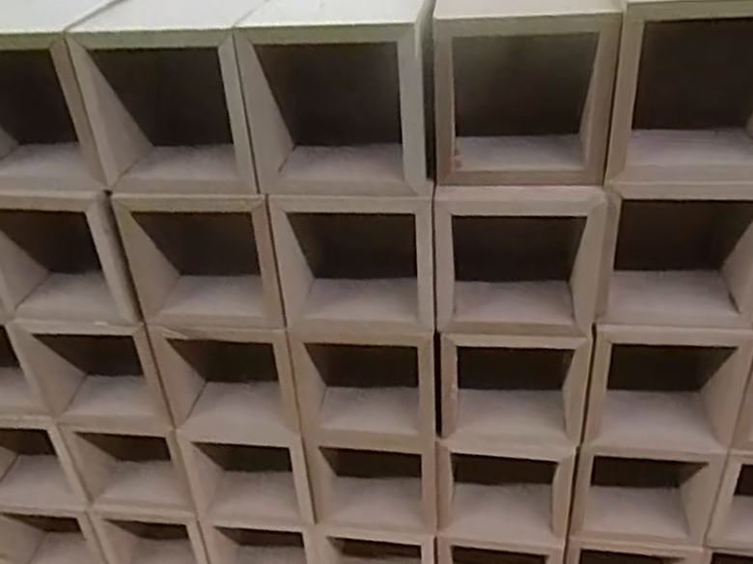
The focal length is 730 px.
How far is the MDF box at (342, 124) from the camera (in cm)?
27.1
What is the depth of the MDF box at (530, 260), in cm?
30.1
